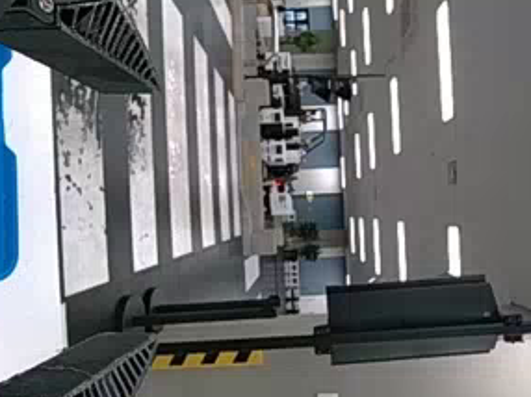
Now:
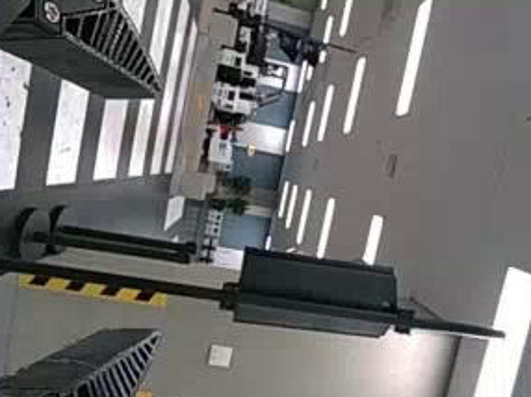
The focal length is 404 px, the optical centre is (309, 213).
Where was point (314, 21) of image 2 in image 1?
[338, 59]
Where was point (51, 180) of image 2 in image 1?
[137, 267]
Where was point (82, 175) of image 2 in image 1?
[163, 255]
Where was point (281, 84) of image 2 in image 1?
[322, 126]
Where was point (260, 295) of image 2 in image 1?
[353, 333]
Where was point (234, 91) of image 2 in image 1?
[281, 145]
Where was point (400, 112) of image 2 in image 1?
[445, 118]
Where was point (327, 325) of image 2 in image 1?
[430, 349]
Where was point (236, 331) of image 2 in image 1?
[338, 375]
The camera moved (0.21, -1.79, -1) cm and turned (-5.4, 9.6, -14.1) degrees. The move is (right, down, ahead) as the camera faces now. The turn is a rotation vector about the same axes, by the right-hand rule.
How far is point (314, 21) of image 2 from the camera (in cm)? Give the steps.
Match in image 1: (338, 59)
Lens distortion: small
Corrected for the turn = (338, 59) rotated by (5.4, -9.6, 14.1) degrees = (313, 19)
Disparity in y = 19 - 21 = -2 px, too small to triangulate
Depth ≈ 1125.7 cm
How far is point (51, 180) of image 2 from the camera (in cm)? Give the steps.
Match in image 1: (137, 267)
Lens distortion: small
Corrected for the turn = (137, 267) rotated by (5.4, -9.6, 14.1) degrees = (47, 176)
Disparity in x = 47 - 51 = -4 px, too small to triangulate
Depth ≈ 228.0 cm
